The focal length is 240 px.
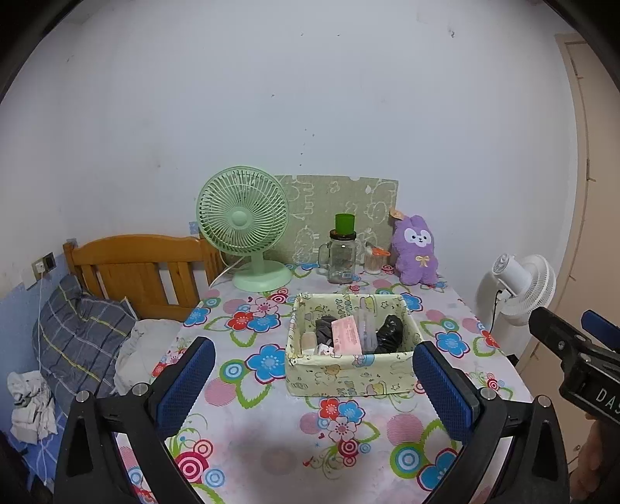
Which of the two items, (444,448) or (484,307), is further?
(484,307)

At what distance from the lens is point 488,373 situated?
1.085 ft

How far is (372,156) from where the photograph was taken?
2.110ft

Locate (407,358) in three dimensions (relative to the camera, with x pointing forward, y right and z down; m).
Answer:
(0.284, 0.126, 0.116)

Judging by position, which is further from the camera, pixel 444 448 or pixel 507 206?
pixel 507 206

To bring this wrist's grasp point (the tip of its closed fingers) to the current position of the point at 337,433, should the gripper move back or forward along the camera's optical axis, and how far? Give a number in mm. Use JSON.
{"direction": "forward", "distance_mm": 142}

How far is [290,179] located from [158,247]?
1.716ft

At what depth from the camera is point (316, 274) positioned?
713 millimetres

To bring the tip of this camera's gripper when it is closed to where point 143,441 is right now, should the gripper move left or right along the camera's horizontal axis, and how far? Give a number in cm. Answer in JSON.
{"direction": "left", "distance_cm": 4.7}

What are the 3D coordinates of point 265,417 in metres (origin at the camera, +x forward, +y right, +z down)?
(0.296, -0.069, 0.213)

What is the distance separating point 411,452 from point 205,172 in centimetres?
84.3

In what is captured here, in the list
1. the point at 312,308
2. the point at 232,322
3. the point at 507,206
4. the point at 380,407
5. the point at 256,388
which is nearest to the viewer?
the point at 380,407

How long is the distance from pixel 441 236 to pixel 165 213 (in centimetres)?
97.2

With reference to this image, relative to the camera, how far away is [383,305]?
1.378 feet

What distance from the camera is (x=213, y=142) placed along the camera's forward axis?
2.017 feet

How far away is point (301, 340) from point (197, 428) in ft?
0.732

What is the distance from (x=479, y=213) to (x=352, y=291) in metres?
0.579

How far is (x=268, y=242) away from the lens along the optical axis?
557mm

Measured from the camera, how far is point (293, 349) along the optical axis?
0.310 metres

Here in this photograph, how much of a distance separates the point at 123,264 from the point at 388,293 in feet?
3.240

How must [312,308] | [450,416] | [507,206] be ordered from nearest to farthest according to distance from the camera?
1. [450,416]
2. [312,308]
3. [507,206]

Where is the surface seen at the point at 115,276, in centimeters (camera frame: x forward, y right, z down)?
(77.5, -85.8, 2.4)

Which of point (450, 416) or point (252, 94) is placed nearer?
point (450, 416)

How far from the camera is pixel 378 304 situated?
1.383 feet

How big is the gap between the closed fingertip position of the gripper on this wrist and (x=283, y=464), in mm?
236

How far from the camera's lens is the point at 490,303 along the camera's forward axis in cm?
87.0

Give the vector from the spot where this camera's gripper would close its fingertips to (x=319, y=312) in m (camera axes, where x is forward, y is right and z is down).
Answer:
(0.298, 0.014, 0.040)
